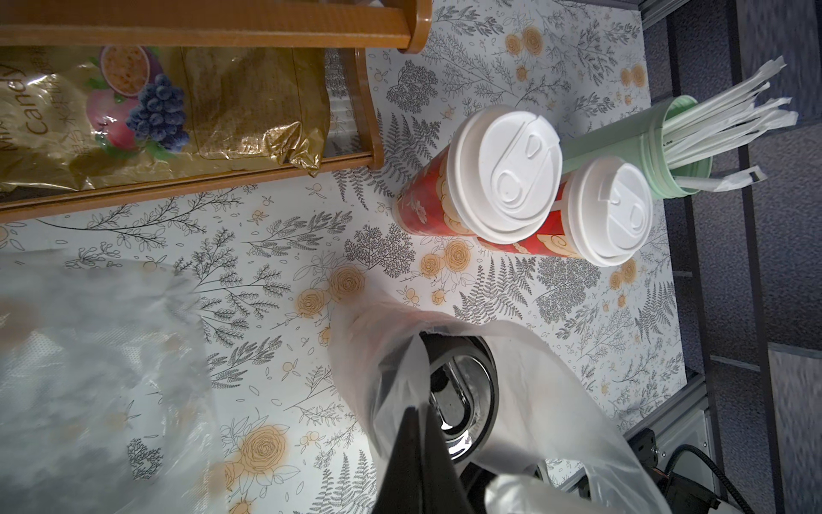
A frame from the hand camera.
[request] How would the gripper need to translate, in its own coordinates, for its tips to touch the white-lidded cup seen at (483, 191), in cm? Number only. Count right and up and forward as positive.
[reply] 4.3, 4.0, 11.4
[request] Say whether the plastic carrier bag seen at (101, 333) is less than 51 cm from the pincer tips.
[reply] Yes
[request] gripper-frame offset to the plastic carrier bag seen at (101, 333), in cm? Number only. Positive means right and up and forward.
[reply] -26.3, -7.5, 12.6
